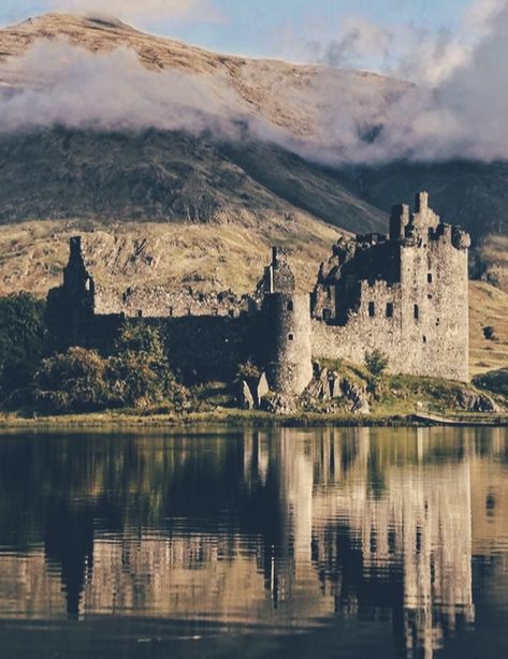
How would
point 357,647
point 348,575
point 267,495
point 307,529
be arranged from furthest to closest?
point 267,495 > point 307,529 > point 348,575 > point 357,647

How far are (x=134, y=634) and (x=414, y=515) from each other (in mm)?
20778

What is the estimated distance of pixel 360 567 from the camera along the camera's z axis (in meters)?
48.1

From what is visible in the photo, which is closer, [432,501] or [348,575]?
[348,575]

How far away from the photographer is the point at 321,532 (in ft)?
180

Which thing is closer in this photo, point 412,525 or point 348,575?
point 348,575

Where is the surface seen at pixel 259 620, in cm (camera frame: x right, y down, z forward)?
(11, 597, 4075)

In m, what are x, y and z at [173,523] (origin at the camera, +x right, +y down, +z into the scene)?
(-2.30, 5.53, 56.78)

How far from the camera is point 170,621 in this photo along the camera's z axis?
40.6 meters

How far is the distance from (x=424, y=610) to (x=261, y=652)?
18.8 feet

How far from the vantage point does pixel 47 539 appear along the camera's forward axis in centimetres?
5291

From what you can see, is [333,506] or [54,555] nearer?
[54,555]

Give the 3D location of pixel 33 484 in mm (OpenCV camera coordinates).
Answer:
(-7554, 5324, 68312)

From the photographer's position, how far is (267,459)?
79.9 m

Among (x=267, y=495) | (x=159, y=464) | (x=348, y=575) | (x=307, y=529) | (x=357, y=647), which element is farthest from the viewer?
(x=159, y=464)

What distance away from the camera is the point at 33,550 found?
166 ft

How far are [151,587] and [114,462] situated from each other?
34.1 meters

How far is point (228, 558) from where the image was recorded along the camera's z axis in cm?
4931

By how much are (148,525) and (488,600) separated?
15.2 meters

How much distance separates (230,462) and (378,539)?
25458 mm

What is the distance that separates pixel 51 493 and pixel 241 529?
1224 centimetres

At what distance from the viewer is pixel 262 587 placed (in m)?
44.9

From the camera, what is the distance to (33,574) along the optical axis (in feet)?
152
